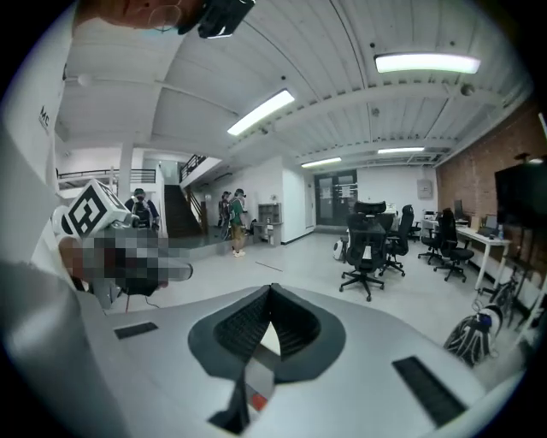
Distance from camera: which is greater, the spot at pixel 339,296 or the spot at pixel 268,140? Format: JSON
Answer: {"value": "spot at pixel 268,140"}
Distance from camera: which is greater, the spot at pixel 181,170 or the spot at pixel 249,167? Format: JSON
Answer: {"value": "spot at pixel 181,170"}
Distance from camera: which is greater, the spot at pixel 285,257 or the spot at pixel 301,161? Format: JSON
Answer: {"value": "spot at pixel 301,161"}
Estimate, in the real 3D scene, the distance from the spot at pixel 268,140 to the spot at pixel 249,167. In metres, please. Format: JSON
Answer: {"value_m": 1.57}
